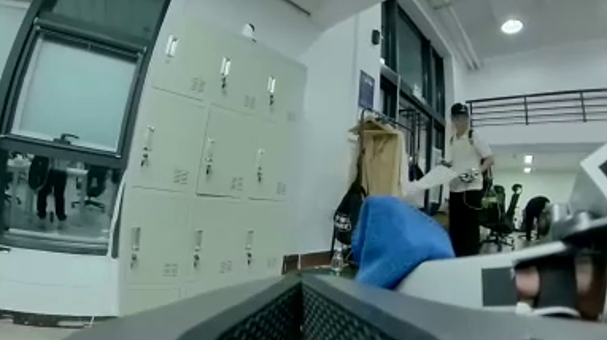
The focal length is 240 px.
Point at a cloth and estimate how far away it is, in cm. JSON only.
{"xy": [401, 235], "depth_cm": 12.6}
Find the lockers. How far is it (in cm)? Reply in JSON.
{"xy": [208, 200], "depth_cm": 115.1}
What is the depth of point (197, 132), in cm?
112.3
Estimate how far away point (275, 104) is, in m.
1.422
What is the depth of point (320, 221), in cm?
229.9
